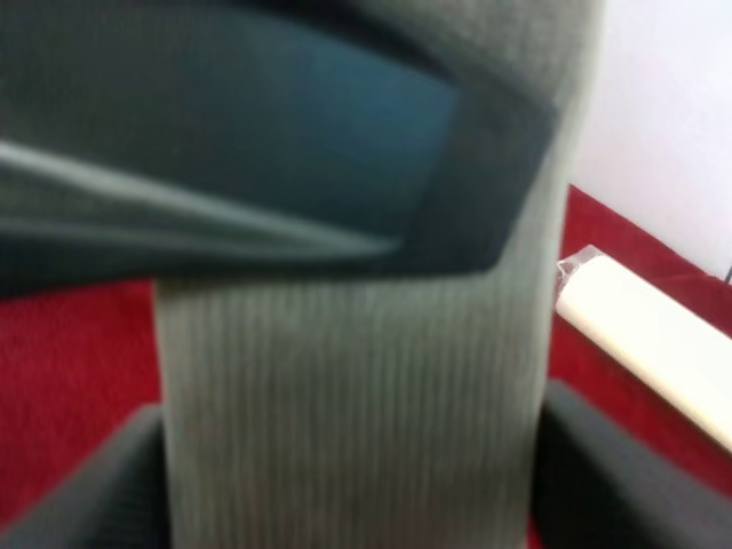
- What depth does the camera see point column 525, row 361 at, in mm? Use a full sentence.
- The distance from the camera to point column 525, row 361 is 90 mm.
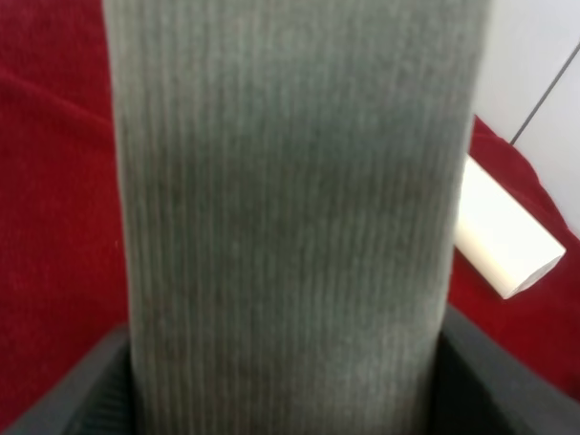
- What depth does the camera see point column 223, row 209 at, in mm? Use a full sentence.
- The distance from the camera to point column 223, row 209 is 84 mm.
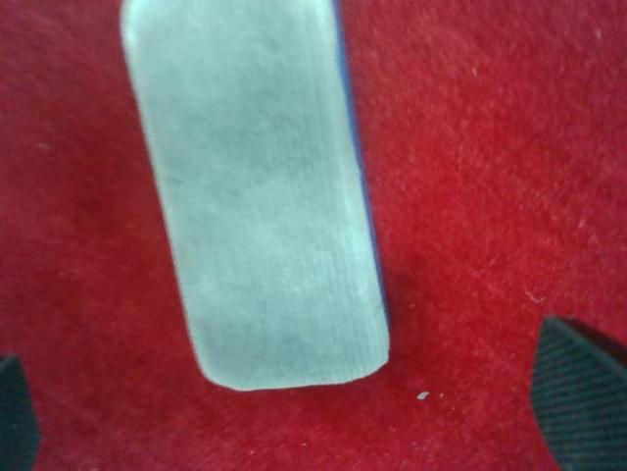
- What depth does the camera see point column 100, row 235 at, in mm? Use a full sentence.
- The distance from the camera to point column 100, row 235 is 202 mm.
